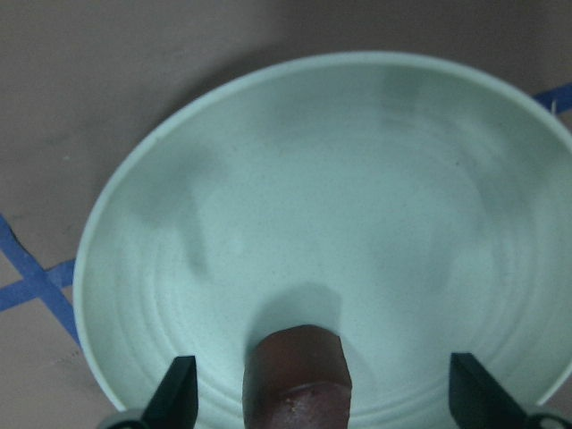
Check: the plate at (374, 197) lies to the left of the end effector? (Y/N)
N
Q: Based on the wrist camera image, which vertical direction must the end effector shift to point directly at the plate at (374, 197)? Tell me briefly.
Shift up.
